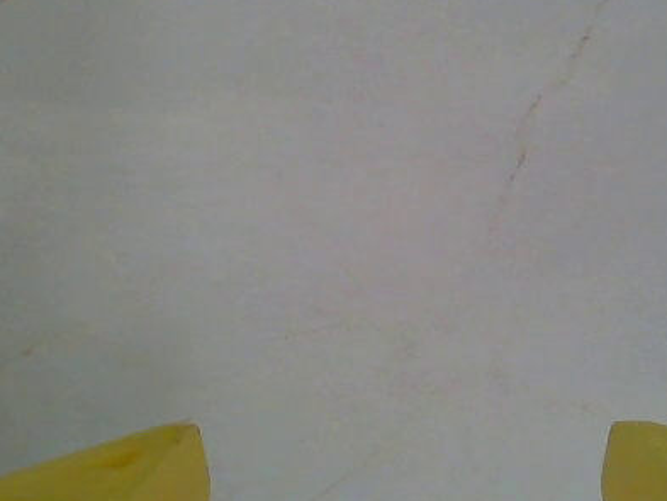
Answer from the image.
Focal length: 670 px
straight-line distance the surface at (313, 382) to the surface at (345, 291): 1.1 in
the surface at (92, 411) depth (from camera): 6.7 in
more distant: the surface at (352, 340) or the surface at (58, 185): the surface at (352, 340)
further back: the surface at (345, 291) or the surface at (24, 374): the surface at (345, 291)
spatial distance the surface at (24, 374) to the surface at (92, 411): 0.7 in
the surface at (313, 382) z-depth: 7.8 in
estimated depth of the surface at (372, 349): 8.1 in
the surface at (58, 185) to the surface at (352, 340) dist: 3.6 in
